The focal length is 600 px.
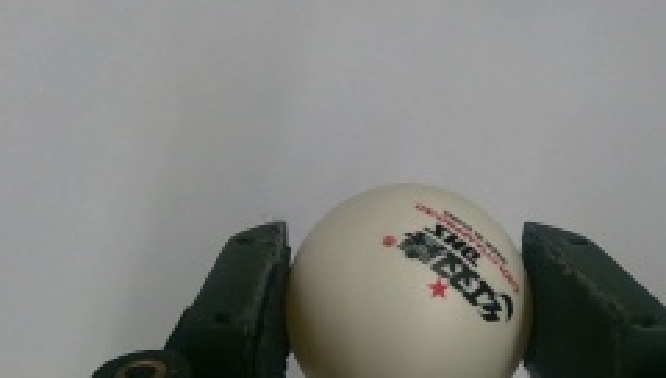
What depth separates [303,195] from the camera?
0.28 m

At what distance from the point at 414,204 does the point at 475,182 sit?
19.6 centimetres

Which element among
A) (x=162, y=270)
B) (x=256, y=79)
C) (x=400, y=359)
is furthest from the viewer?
(x=256, y=79)

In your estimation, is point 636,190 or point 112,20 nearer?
point 636,190

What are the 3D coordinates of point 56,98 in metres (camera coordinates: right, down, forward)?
(-0.142, -0.046, 0.319)

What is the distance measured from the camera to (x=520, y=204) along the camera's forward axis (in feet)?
0.85

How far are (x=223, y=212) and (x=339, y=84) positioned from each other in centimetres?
8.3

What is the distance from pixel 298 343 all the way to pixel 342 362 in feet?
0.03

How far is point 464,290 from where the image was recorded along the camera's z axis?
0.234 ft

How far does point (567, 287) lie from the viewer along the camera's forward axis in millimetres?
78

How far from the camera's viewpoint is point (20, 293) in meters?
0.28

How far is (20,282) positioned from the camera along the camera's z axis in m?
0.29

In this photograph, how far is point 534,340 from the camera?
0.285 feet

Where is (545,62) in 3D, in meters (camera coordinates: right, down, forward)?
(0.099, -0.058, 0.281)

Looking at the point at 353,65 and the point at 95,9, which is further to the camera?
the point at 95,9

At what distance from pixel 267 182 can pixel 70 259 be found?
3.96 inches

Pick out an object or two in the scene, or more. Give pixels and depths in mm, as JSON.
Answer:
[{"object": "ball", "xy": [409, 307], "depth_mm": 71}]

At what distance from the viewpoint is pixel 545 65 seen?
280 millimetres
